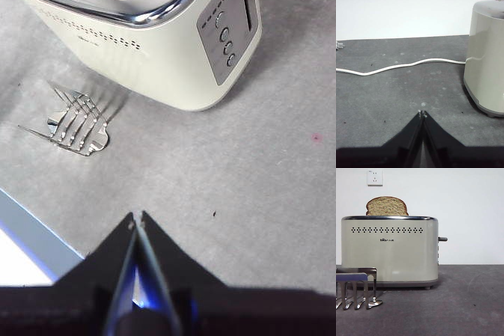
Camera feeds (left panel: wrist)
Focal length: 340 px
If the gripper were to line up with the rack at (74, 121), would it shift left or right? left
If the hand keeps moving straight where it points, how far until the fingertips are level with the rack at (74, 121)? 36.5 cm
